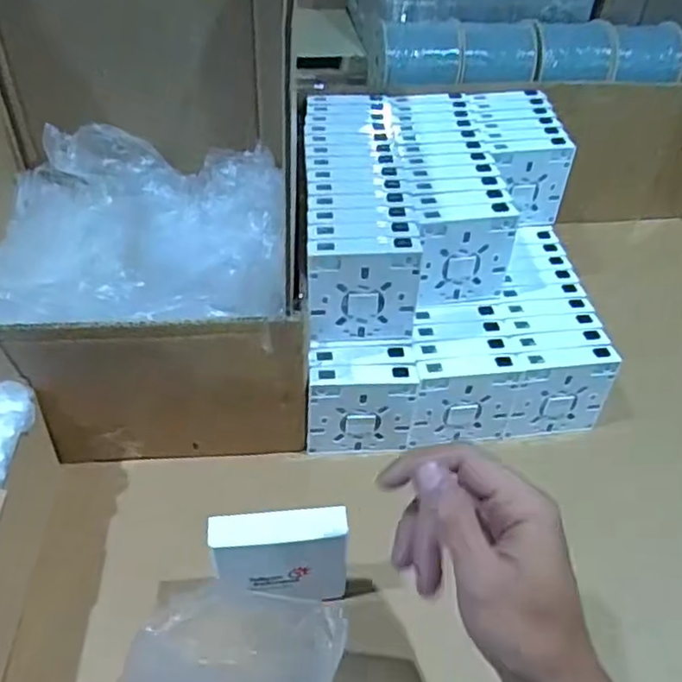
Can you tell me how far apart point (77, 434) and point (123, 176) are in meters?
0.28

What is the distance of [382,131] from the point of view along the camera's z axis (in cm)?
60.6

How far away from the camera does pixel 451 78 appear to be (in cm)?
272.9

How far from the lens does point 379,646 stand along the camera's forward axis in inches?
17.28

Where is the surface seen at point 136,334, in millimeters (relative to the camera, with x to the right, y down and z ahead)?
(-141, -4, 440)

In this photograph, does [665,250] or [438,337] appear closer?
[438,337]

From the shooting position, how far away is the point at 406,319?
0.52 meters

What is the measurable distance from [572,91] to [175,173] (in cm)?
45.6

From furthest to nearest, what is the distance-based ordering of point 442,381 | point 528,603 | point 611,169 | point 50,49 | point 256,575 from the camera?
point 611,169 > point 50,49 > point 442,381 > point 256,575 > point 528,603

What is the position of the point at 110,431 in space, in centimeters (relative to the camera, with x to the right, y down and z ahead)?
(-18.6, 7.3, 51.3)

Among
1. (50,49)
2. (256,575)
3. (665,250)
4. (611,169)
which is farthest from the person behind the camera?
(611,169)

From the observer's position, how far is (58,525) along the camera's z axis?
1.587 ft

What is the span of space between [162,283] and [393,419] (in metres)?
0.23

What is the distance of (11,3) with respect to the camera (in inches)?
21.93

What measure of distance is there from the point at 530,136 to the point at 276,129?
0.829 ft

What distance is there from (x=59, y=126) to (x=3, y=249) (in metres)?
0.14

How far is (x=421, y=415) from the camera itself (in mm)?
528

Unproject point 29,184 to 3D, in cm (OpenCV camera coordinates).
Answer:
(-31.0, -15.6, 63.5)

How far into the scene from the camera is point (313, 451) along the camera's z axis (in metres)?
0.54

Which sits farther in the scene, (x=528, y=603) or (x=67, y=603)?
(x=67, y=603)

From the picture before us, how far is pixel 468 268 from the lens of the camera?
1.782 feet

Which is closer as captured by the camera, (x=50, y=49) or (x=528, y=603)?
(x=528, y=603)

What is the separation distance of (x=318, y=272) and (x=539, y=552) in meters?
0.26
